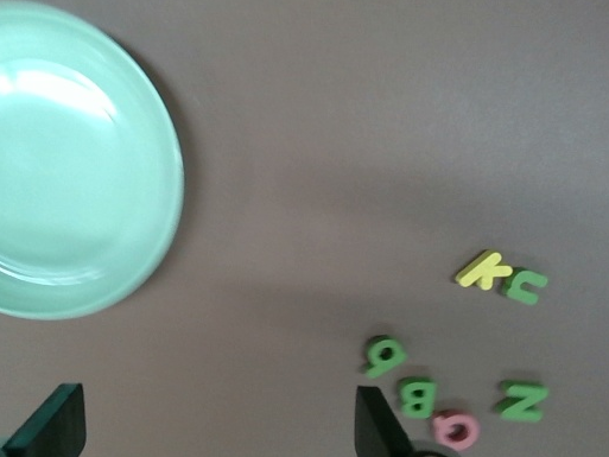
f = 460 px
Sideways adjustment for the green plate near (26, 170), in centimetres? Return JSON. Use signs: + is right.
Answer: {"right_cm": -14.2}
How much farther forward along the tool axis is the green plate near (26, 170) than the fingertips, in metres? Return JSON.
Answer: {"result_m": 0.158}
